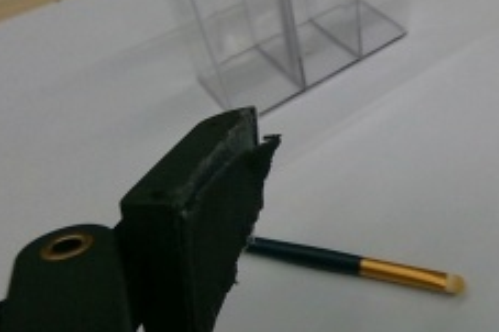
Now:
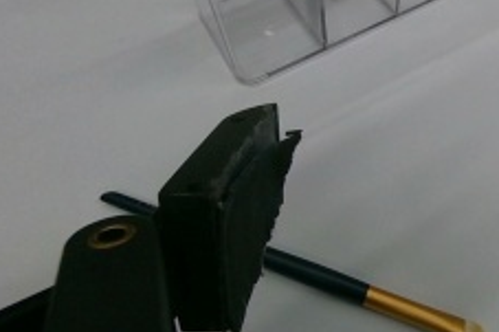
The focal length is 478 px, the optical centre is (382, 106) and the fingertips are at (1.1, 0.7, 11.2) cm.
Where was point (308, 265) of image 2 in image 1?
[305, 248]
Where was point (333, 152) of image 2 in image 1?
[319, 165]
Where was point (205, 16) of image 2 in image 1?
[204, 77]
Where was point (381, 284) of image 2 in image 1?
[372, 255]
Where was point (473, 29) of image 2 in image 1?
[425, 62]
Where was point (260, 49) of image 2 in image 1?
[250, 97]
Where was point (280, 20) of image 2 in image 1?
[266, 73]
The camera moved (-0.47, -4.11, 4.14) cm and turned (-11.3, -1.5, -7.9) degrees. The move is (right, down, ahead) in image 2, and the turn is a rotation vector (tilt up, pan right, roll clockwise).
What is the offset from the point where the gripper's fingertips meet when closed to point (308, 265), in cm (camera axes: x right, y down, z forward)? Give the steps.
Match in image 1: (305, 248)
Lens distortion: small
Without the rotation = (305, 248) rotated by (11.3, 1.5, 7.9) degrees = (309, 139)
Disparity in y = 139 − 265 = -126 px
Pixels from centre = 139 − 106 = 33 px
Depth = (focal length × move down − pixels from centre × move ahead) / disparity = (478 × (-4.11) − 33 × 4.14) / (-126) = (-1964.58 − 136.62) / (-126) = -2101.2 / (-126) = 16.7 cm
Right of the camera = (x − centre x) × depth / focal length = (308 − 382) × 16.7 / 478 = -2.6 cm
Down from the camera = (y − centre y) × depth / focal length = (265 − 106) × 16.7 / 478 = 5.6 cm
Offset = (right, down, depth) − fingertips = (-2.6, 5.6, 16.7) − (1.1, 0.7, 11.2) = (-3.7, 4.9, 5.5) cm
Would closing now pinch that exact spot? no
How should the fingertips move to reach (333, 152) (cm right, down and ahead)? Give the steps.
Match in image 1: (319, 165)
Lens distortion: small
Without the rotation = (319, 165) rotated by (11.3, 1.5, 7.9) degrees = (331, 62)
Disparity in y = 62 − 152 = -90 px
Pixels from centre = 62 − 106 = -44 px
Depth = (focal length × move down − pixels from centre × move ahead) / disparity = (478 × (-4.11) − (-44) × 4.14) / (-90) = (-1964.58 − (-182.16)) / (-90) = -1782.42 / (-90) = 19.8 cm
Right of the camera = (x − centre x) × depth / focal length = (333 − 382) × 19.8 / 478 = -2.0 cm
Down from the camera = (y − centre y) × depth / focal length = (152 − 106) × 19.8 / 478 = 1.9 cm
Offset = (right, down, depth) − fingertips = (-2.0, 1.9, 19.8) − (1.1, 0.7, 11.2) = (-3.1, 1.2, 8.6) cm
Would closing now pinch that exact spot? no
